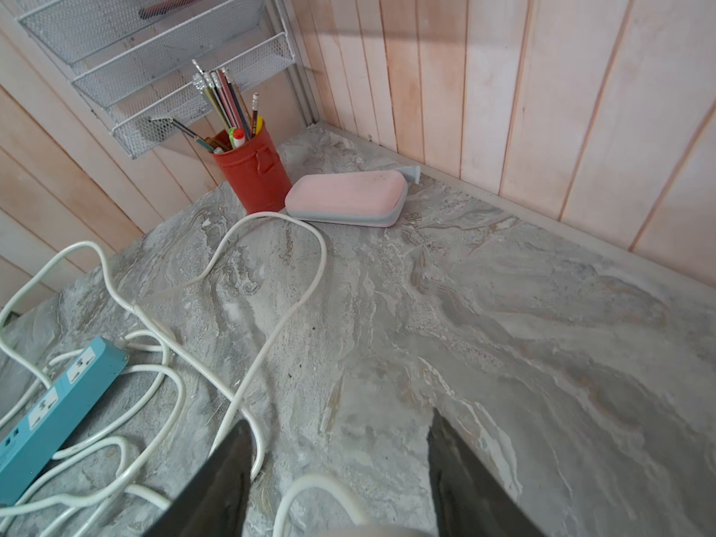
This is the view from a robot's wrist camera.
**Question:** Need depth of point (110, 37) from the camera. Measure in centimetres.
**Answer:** 44.1 cm

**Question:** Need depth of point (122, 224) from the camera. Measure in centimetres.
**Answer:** 59.4 cm

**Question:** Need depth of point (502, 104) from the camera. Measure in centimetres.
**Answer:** 34.1 cm

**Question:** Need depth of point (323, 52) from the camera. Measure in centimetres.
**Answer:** 55.4 cm

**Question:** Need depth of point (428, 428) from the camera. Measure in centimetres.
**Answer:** 24.7 cm

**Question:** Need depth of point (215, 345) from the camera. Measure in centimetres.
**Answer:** 35.8 cm

